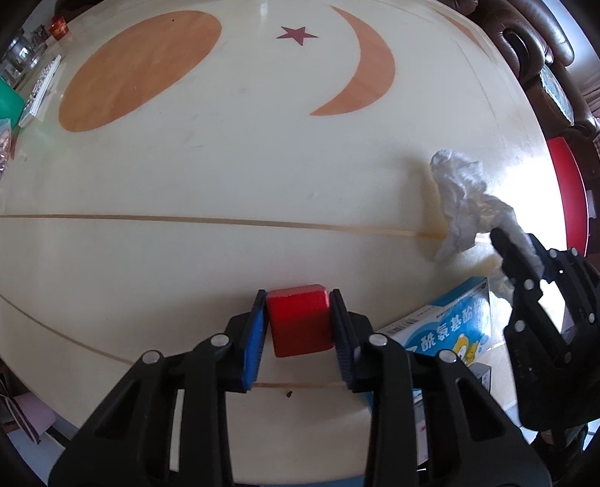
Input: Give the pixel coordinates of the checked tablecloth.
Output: not found
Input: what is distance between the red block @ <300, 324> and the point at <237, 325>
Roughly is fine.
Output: 3 centimetres
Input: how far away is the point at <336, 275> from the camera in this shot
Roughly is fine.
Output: 14 centimetres
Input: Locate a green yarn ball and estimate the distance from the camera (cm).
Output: green yarn ball not visible
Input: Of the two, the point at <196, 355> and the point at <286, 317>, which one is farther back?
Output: the point at <286, 317>
